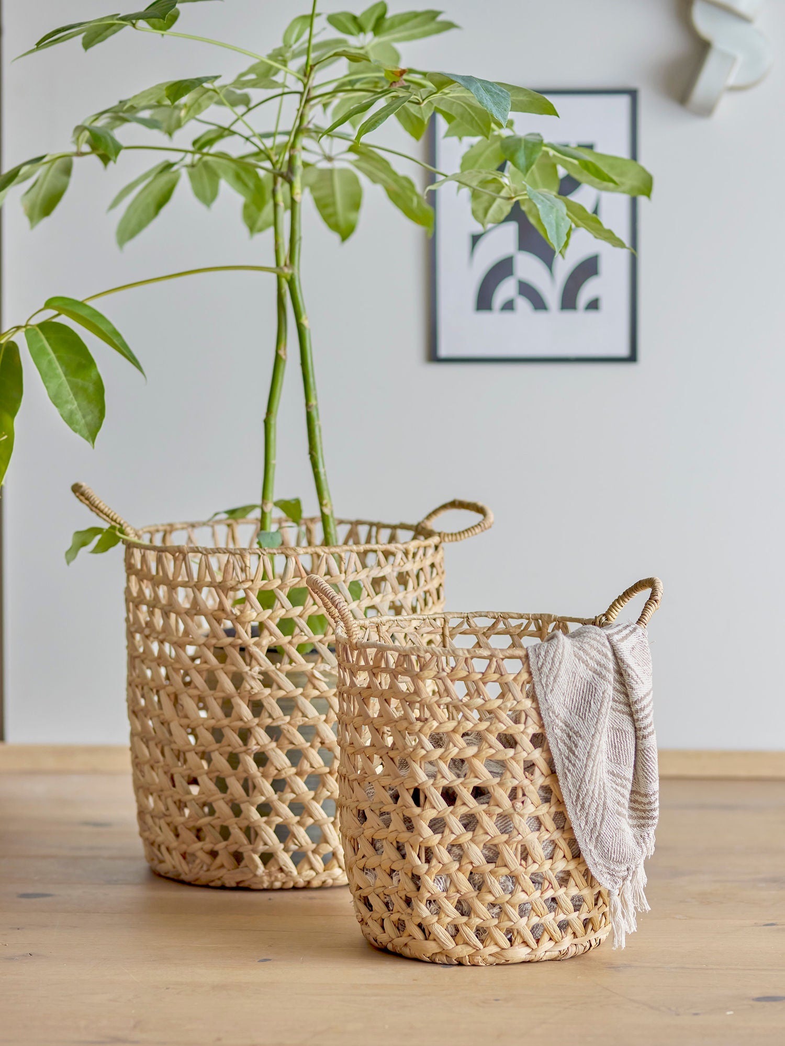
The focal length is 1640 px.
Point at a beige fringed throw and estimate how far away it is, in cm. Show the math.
Location: (604, 753)
Edges: (588, 624), (623, 944)
Span in pixels = √((623 - 588)² + (944 - 624)²) = 322 px
Real span ≈ 32.6 cm
Distance = focal length × real span / span in pixels = 1640 × 32.6 / 322 = 166.0 cm
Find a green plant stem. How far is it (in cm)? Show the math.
Location: (303, 314)
Edges: (312, 8), (328, 544)
Span in pixels = √((328 - 312)² + (544 - 8)²) = 536 px
Real span ≈ 64.1 cm
Distance = focal length × real span / span in pixels = 1640 × 64.1 / 536 = 196.1 cm
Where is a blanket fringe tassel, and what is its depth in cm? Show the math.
Location: (627, 905)
Edges: (614, 947), (641, 861)
Span in pixels = √((641 - 614)² + (947 - 861)²) = 90 px
Real span ≈ 9.2 cm
Distance = focal length × real span / span in pixels = 1640 × 9.2 / 90 = 167.6 cm
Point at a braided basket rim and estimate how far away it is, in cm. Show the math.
Location: (287, 550)
Edges: (120, 537), (440, 537)
Span in pixels = 440 - 120 = 320 px
Real span ≈ 38.3 cm
Distance = focal length × real span / span in pixels = 1640 × 38.3 / 320 = 196.3 cm
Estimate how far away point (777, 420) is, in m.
2.450
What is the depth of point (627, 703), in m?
1.684
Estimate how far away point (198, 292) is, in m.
2.469
